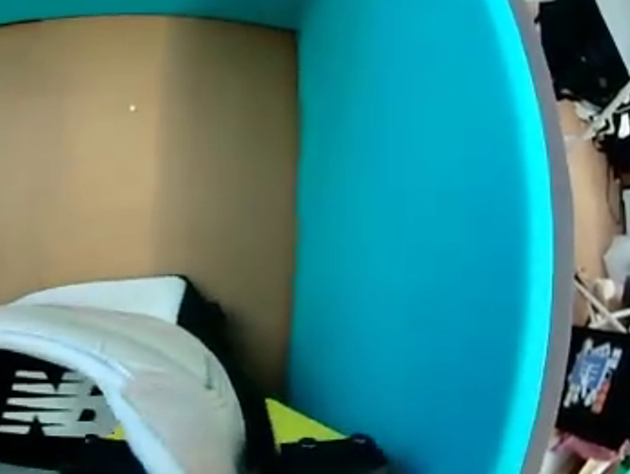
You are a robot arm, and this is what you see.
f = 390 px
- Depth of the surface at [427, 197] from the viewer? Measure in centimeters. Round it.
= 8
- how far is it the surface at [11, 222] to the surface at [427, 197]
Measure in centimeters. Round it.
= 18
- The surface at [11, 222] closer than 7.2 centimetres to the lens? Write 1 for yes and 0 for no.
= 0
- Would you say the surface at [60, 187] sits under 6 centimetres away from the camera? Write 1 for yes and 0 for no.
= 0
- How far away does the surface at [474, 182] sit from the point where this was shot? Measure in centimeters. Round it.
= 7
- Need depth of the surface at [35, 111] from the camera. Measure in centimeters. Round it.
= 15
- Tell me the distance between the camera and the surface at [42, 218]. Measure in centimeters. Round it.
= 14
